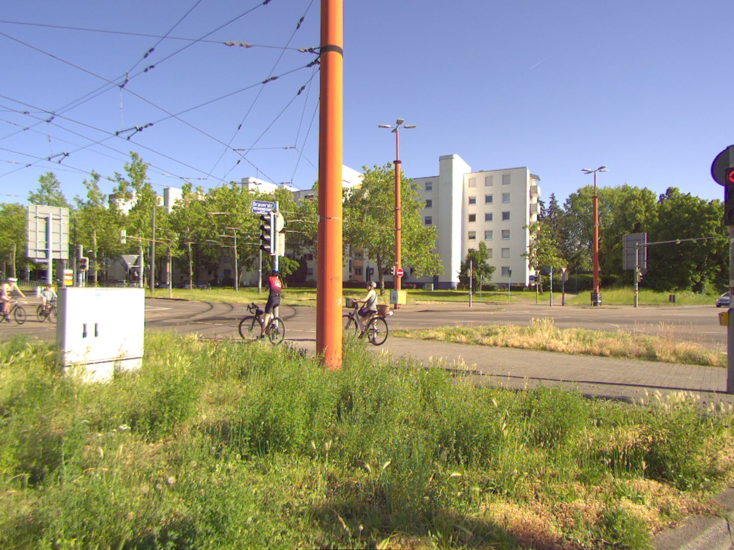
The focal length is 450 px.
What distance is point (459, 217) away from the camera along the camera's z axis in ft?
243

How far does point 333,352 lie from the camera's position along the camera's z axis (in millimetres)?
7467

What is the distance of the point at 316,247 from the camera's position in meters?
7.61

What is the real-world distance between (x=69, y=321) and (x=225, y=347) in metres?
2.39

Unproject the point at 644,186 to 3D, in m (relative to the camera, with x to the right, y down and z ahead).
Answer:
(46.70, -14.39, 77.56)

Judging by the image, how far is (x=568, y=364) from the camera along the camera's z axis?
28.3 ft

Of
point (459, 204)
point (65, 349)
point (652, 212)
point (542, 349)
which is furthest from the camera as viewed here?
point (459, 204)

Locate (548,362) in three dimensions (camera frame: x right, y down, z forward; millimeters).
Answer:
(3494, 1619, 8801)

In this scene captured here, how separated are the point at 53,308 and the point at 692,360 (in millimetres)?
11592

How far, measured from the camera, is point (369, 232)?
51.7 m

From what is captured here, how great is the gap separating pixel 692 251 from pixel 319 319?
63.7 metres

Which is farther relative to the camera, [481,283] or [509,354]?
[481,283]

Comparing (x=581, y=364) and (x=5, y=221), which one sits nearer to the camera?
(x=581, y=364)

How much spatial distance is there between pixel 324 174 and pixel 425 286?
60443mm

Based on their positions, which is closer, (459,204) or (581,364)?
(581,364)

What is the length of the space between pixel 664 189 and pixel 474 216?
3433cm

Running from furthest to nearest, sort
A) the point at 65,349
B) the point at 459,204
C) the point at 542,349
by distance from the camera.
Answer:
the point at 459,204 → the point at 542,349 → the point at 65,349

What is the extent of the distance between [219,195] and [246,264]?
75.9 feet

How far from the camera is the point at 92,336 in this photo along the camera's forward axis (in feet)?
21.7

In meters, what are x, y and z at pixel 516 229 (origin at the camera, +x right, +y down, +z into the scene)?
(23.03, -6.73, 70.55)

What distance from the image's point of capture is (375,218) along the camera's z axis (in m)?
51.3

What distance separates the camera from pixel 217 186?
176 feet

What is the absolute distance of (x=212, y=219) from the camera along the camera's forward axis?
59375 mm
